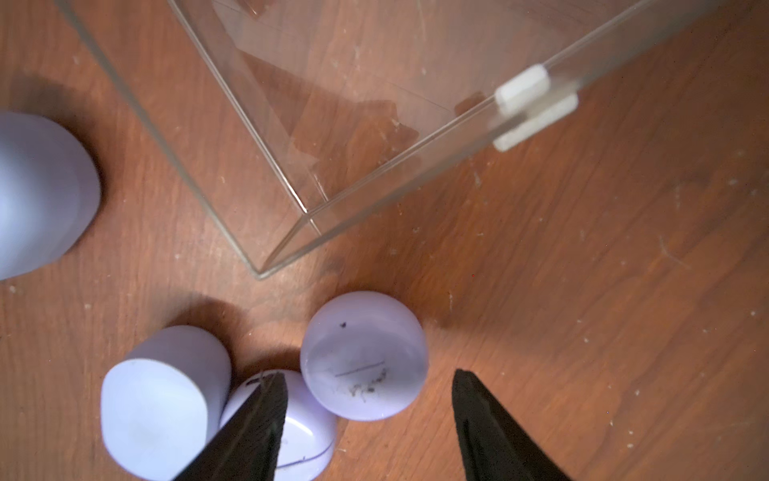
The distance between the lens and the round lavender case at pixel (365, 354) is 9.4 cm.
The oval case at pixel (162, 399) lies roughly 7.8 cm from the fingertips.
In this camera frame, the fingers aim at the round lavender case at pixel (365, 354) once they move up.
